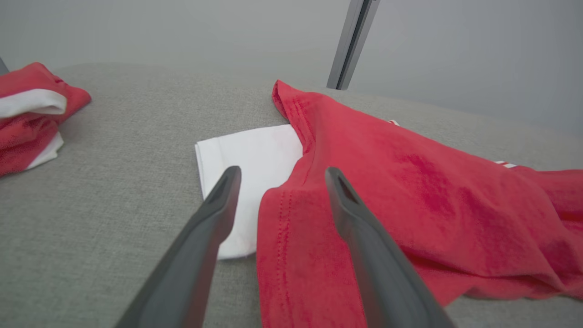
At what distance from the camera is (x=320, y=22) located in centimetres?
53.9

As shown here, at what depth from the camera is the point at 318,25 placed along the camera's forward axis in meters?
0.54

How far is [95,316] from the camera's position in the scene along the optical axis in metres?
0.11

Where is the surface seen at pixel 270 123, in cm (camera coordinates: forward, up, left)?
(24.8, 3.7, 2.3)

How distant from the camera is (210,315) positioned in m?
0.12

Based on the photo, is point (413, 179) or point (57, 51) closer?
point (413, 179)

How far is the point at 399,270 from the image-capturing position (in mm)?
59

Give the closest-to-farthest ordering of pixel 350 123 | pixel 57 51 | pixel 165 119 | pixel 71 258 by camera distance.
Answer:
pixel 71 258, pixel 350 123, pixel 165 119, pixel 57 51

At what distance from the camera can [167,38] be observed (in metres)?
0.57

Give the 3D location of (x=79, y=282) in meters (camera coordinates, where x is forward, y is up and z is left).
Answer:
(0.117, -0.070, 0.117)

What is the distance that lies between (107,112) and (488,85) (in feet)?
2.84

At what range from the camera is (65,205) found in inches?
5.81

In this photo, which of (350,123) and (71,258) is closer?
(71,258)

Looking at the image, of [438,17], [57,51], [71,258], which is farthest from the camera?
[57,51]

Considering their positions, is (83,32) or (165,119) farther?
(83,32)

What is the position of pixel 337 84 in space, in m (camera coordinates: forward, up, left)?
(0.652, 0.212, -0.137)

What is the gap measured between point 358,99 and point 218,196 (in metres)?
0.29

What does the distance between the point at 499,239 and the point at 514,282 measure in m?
0.03

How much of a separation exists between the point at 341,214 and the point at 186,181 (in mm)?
138

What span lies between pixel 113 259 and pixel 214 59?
0.59m

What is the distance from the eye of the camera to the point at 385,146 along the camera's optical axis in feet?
0.60

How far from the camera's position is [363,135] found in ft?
0.63

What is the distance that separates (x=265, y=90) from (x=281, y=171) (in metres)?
0.17
